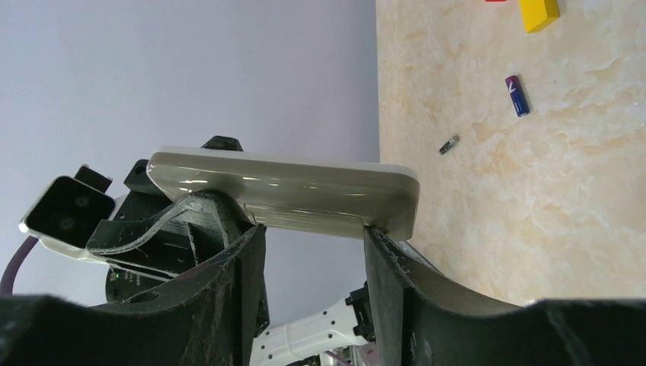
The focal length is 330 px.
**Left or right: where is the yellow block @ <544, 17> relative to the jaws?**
Right, as far as I can tell.

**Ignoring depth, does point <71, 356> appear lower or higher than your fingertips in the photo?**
In the photo, point <71, 356> appears lower than the fingertips.

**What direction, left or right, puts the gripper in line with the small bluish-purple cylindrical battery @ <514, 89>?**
Right for the small bluish-purple cylindrical battery @ <514, 89>.

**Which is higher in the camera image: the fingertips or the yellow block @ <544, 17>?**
In the camera image, the yellow block @ <544, 17> appears higher than the fingertips.

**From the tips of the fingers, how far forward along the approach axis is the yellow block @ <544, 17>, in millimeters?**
The yellow block @ <544, 17> is 217 millimeters ahead.

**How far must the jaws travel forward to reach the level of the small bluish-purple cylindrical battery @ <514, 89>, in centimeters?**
The small bluish-purple cylindrical battery @ <514, 89> is 21 centimeters ahead.

